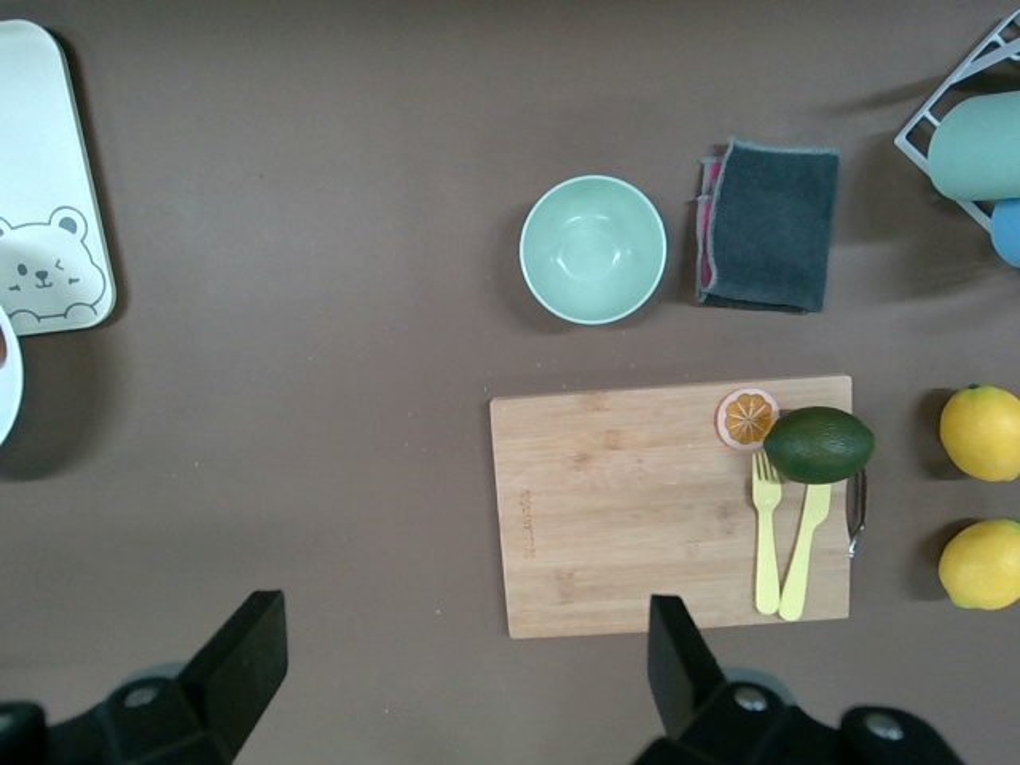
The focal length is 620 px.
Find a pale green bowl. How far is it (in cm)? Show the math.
Position in the image: (593, 238)
Edge pixels: (592, 176), (592, 324)
Span in the image = 324 - 176 = 148 px
Real span ≈ 12.1 cm
Distance = focal length × real span / span in the image = 620 × 12.1 / 148 = 50.7 cm
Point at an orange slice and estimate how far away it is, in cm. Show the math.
Position in the image: (749, 413)
Edge pixels: (728, 445), (761, 390)
Span in the image = √((761 - 728)² + (445 - 390)²) = 64 px
Real span ≈ 5.8 cm
Distance = focal length × real span / span in the image = 620 × 5.8 / 64 = 56.2 cm
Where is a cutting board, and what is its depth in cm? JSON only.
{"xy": [625, 506], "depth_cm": 57.9}
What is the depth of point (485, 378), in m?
0.579
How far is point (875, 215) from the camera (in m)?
0.547
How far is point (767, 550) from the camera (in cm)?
57.8
